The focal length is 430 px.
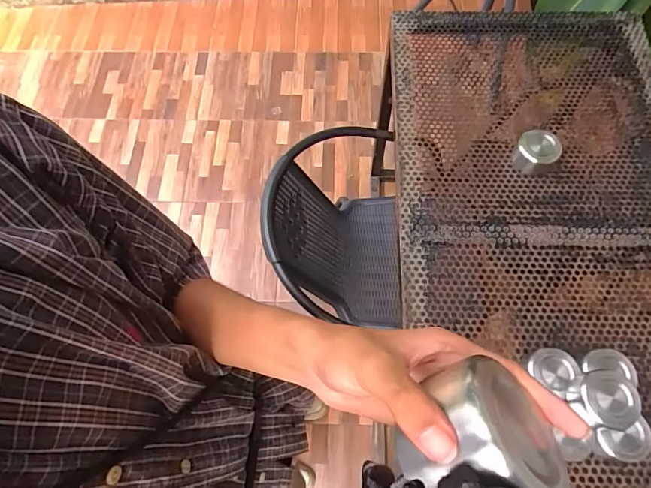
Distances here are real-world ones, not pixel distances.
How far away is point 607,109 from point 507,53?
25.7 cm

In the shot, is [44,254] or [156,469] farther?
[156,469]

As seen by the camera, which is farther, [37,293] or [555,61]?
[555,61]

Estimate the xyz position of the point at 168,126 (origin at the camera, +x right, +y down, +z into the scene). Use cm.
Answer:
(-73.5, -55.2, 203.4)

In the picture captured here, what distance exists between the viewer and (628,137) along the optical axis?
3.028ft

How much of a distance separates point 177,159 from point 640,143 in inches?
65.64

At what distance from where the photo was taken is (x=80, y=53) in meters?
2.370

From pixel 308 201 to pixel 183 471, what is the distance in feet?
2.658

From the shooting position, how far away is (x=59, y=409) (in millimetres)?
227

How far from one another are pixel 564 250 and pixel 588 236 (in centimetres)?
6.0

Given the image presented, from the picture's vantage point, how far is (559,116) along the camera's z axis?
0.969m

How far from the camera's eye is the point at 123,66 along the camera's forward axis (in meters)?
2.255

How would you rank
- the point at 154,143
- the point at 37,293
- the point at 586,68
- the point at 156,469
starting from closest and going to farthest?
the point at 37,293 → the point at 156,469 → the point at 586,68 → the point at 154,143

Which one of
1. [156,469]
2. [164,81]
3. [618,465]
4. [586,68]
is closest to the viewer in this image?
[156,469]

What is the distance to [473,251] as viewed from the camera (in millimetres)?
826

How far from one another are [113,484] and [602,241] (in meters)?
0.882

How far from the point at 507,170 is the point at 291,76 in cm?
149.5

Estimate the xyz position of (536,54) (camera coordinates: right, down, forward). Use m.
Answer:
(0.505, -0.455, 1.039)

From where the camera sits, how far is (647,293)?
2.603ft

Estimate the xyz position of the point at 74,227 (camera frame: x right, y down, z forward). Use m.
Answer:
(-0.156, -0.010, 0.270)

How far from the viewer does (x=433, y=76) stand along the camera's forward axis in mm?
1009

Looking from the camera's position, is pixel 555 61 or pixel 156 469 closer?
pixel 156 469

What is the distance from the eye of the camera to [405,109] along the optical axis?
96.9cm
